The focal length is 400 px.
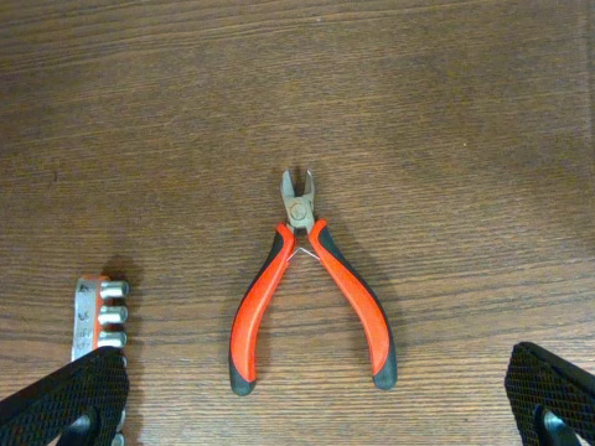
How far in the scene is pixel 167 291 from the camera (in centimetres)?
21.1

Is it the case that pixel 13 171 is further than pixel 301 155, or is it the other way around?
pixel 13 171

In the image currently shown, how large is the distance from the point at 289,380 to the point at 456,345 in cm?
8.0

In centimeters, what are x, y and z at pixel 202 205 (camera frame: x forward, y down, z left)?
(21.4, -0.9, 4.9)

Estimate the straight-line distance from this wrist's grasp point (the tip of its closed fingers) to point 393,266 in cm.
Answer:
10.6

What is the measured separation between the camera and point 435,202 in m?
0.192

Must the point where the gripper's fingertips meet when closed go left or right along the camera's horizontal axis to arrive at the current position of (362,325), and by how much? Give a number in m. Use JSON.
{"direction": "right", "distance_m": 0.027}

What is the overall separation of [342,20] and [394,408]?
0.649 feet

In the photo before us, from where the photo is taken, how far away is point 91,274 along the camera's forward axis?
22.1 cm

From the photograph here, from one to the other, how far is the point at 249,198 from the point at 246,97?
0.184ft

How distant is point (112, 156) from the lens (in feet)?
0.750

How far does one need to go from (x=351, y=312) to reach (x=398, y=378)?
0.121 ft

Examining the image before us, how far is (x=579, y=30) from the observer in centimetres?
19.0

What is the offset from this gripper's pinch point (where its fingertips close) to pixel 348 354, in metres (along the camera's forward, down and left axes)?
(0.094, 0.028, -0.020)

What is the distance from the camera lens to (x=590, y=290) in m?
0.173

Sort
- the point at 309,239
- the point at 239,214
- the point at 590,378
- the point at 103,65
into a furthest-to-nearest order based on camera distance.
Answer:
1. the point at 103,65
2. the point at 239,214
3. the point at 309,239
4. the point at 590,378

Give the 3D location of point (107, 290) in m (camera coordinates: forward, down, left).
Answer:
(0.204, 0.034, 0.094)

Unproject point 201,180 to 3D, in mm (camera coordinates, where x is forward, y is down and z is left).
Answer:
(216, -23, 51)

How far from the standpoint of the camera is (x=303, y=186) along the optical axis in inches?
8.09

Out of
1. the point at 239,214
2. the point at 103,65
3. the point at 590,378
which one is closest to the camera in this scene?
the point at 590,378

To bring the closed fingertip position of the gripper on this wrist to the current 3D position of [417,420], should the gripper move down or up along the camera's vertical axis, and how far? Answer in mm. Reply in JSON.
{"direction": "down", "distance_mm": 56}

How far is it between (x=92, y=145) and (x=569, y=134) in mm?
250

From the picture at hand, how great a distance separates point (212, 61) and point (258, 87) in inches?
1.25

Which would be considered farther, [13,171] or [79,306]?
[13,171]

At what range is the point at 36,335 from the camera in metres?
0.221

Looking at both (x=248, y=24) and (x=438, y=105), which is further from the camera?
(x=248, y=24)

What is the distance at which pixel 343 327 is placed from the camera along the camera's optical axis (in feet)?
0.629
